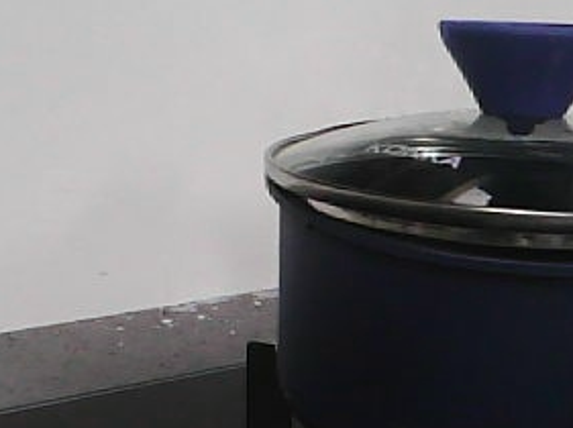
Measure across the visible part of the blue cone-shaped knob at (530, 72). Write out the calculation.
True span ≈ 3.2 cm
Edges: (528, 122), (532, 24)
Span in pixels = √((532 − 528)² + (122 − 24)²) = 98 px
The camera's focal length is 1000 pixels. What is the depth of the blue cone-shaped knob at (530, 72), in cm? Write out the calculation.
Depth = focal length × true span ÷ span in pixels = 1000 × 3.2 ÷ 98 = 32.7 cm
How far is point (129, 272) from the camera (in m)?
0.582
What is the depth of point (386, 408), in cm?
30.8
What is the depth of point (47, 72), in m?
0.524
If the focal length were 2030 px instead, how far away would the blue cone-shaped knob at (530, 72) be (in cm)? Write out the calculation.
Depth = focal length × true span ÷ span in pixels = 2030 × 3.2 ÷ 98 = 66.3 cm
